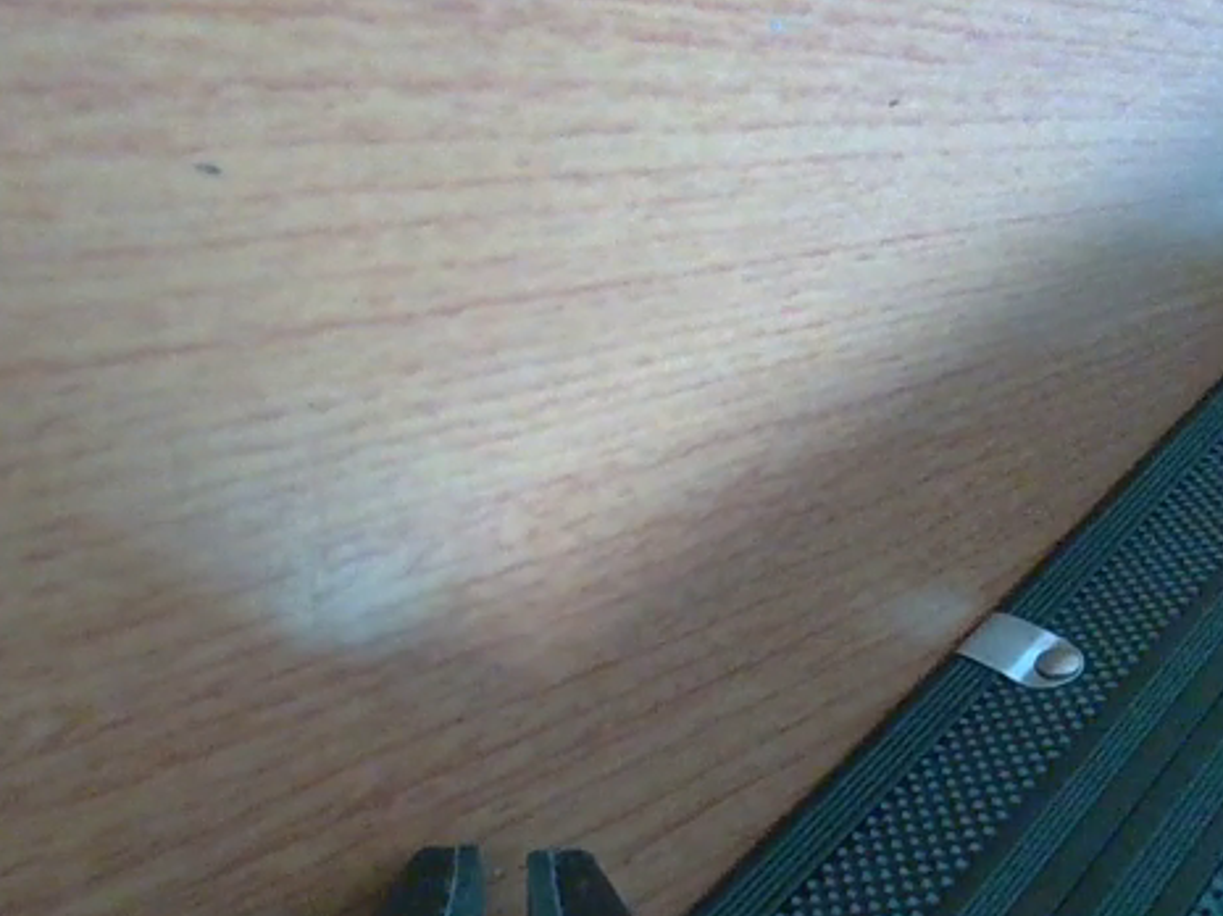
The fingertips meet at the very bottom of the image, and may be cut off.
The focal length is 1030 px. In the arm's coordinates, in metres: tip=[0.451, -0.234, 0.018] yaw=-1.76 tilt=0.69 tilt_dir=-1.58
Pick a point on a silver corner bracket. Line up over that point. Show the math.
Silver corner bracket: at (1029, 654)
Going straight down, the gripper lands at: (477, 888)
Gap right in the image ≈ 0.091 m
Gap up in the image ≈ 0.001 m
Image right, in the arm's axes = (cos(yaw), sin(yaw)) = (cos(-1.76), sin(-1.76)) = (-0.188, -0.982)
Image up, in the arm's axes = (-sin(yaw), cos(yaw)) = (0.982, -0.188)
Move = gap right * image right + gap up * image up = 0.091 * (-0.188, -0.982) + 0.001 * (0.982, -0.188) = (-0.016, -0.090) m
Goal = tip + move = (0.451, -0.234) + (-0.016, -0.090) = (0.435, -0.324) m
Length of the move = sqrt((-0.016)^2 + (-0.090)^2) = 0.091 m
Already lined up (within 0.02 m)? 0.091 >= 0.02, so no
